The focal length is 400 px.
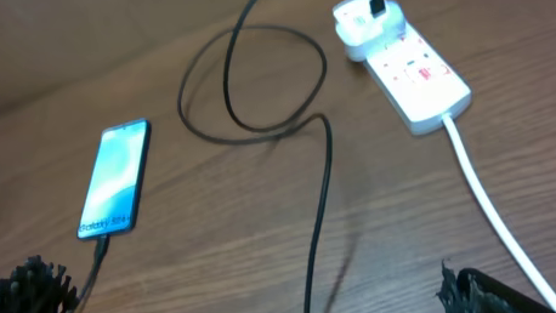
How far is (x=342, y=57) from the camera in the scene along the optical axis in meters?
0.478

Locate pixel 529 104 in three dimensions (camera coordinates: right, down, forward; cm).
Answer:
(23.1, -4.8, 36.7)

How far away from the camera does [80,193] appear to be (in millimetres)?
495

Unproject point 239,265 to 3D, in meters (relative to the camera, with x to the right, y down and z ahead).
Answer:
(-0.036, 0.102, 0.374)

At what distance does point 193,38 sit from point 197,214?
31.2 centimetres

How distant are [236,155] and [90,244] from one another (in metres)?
0.195

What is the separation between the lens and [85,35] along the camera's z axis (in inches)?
23.24

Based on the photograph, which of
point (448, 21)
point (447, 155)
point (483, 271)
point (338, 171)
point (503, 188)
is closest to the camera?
point (483, 271)

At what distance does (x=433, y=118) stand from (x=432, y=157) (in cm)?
3.6

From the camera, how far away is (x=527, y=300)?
0.077 m

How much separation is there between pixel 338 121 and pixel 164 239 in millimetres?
224

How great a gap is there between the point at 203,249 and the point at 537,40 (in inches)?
15.68

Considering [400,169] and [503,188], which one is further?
[400,169]

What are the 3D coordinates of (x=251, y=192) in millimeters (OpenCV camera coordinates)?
(-28, 37, 413)

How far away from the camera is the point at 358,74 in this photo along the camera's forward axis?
1.493 feet

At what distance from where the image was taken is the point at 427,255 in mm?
326

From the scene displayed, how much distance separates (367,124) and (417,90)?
0.193 ft

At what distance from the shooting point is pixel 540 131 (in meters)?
0.350

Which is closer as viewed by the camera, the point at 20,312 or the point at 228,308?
the point at 20,312

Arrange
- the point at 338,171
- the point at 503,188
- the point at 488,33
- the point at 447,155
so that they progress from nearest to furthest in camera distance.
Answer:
1. the point at 503,188
2. the point at 447,155
3. the point at 338,171
4. the point at 488,33

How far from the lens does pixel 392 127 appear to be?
1.317 ft

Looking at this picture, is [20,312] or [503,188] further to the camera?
[503,188]

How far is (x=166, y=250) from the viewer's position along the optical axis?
0.407m
